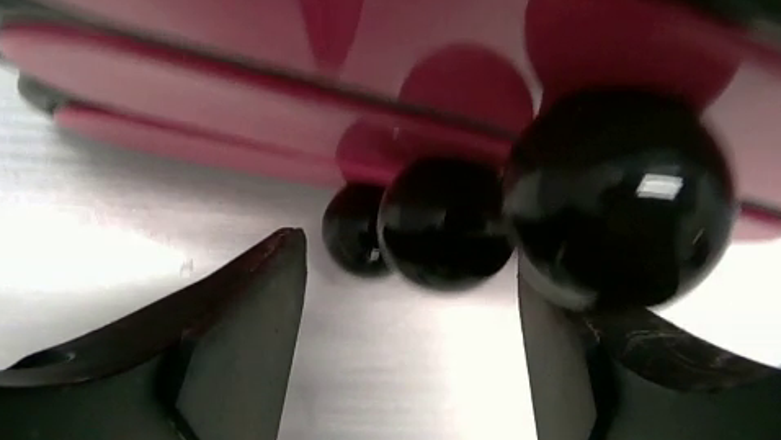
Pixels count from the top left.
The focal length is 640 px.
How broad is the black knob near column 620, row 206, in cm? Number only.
2.8
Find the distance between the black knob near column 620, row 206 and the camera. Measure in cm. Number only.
7.5
